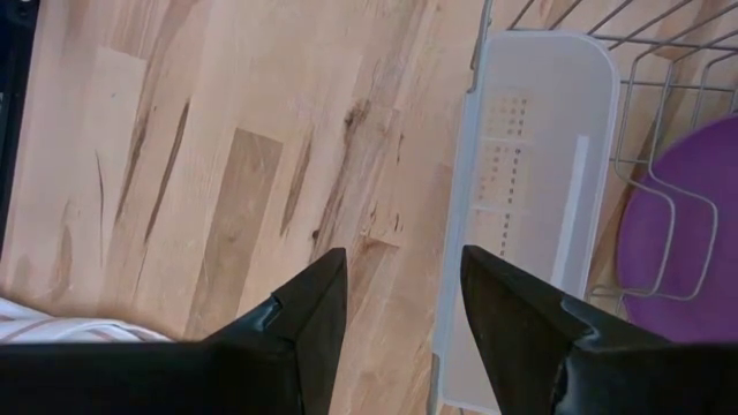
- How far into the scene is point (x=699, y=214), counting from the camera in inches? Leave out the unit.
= 10.6
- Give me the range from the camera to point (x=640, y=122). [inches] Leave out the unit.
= 12.5
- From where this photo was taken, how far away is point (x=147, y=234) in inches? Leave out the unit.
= 14.0
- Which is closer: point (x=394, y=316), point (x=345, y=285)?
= point (x=345, y=285)
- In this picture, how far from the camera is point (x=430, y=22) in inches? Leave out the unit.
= 12.2
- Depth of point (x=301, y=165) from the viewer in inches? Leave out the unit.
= 13.2
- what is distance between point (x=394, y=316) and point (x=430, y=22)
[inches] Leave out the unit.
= 10.3
